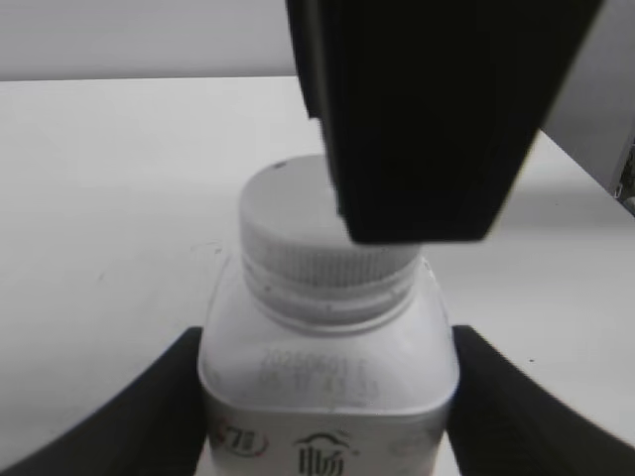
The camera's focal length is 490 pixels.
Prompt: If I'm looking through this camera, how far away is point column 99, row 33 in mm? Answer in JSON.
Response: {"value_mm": 509}

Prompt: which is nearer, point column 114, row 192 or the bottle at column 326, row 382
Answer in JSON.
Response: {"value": "bottle at column 326, row 382"}

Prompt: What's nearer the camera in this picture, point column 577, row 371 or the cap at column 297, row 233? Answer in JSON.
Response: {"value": "cap at column 297, row 233"}

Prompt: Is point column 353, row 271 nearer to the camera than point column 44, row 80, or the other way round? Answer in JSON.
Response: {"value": "point column 353, row 271"}

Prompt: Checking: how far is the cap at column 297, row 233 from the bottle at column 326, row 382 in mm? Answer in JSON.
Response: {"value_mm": 30}

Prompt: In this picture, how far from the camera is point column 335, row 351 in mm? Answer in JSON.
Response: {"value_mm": 96}

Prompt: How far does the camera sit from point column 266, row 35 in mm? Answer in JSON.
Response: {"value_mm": 520}

